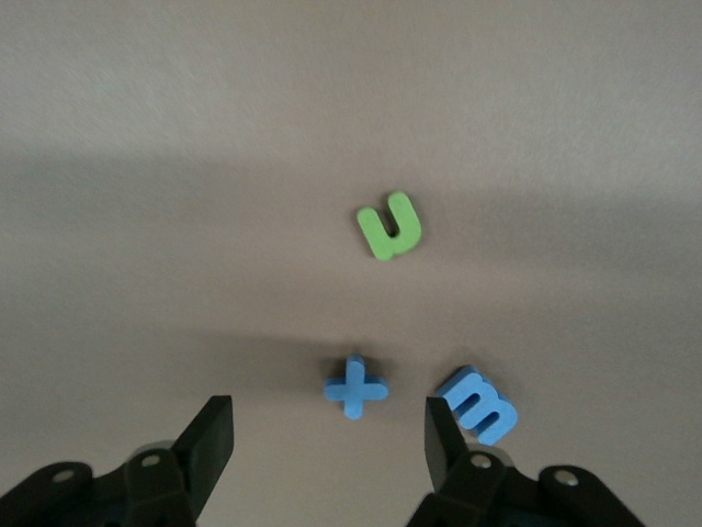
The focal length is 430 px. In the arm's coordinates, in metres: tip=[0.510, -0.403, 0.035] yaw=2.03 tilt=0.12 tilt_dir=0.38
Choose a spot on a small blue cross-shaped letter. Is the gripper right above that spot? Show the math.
Small blue cross-shaped letter: pixel (354, 389)
Where the gripper would land: (332, 388)
Gap right in the picture ≈ 0.010 m
Gap up in the picture ≈ 0.000 m
Picture right, in the arm's axes = (cos(yaw), sin(yaw)) = (cos(2.03), sin(2.03)) = (-0.443, 0.896)
Picture up, in the arm's axes = (-sin(yaw), cos(yaw)) = (-0.896, -0.443)
Move = gap right * picture right + gap up * picture up = 0.010 * (-0.443, 0.896) + 0.000 * (-0.896, -0.443) = (-0.004, 0.009) m
Target = tip + move = (0.510, -0.403) + (-0.004, 0.009) = (0.506, -0.394) m
Distance to move = sqrt((-0.004)^2 + 0.009^2) = 0.010 m
Lined up (within 0.02 m)? 0.010 < 0.02, so yes
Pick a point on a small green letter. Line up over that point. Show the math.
Small green letter: pixel (386, 246)
Where the gripper would land: (332, 388)
Gap right in the picture ≈ 0.025 m
Gap up in the picture ≈ 0.066 m
Picture right, in the arm's axes = (cos(yaw), sin(yaw)) = (cos(2.03), sin(2.03)) = (-0.443, 0.896)
Picture up, in the arm's axes = (-sin(yaw), cos(yaw)) = (-0.896, -0.443)
Move = gap right * picture right + gap up * picture up = 0.025 * (-0.443, 0.896) + 0.066 * (-0.896, -0.443) = (-0.070, -0.007) m
Target = tip + move = (0.510, -0.403) + (-0.070, -0.007) = (0.440, -0.410) m
Distance to move = sqrt((-0.070)^2 + (-0.007)^2) = 0.070 m
Lined up before the move (within 0.02 m)? 0.070 >= 0.02, so no
